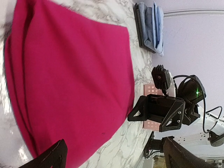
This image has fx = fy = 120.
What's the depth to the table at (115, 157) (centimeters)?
26.1cm

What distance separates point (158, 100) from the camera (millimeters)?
272mm

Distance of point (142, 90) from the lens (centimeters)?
46.6cm

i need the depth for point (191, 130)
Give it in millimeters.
658mm

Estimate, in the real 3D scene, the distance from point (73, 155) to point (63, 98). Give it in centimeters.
7.9cm

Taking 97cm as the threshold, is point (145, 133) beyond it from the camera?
no

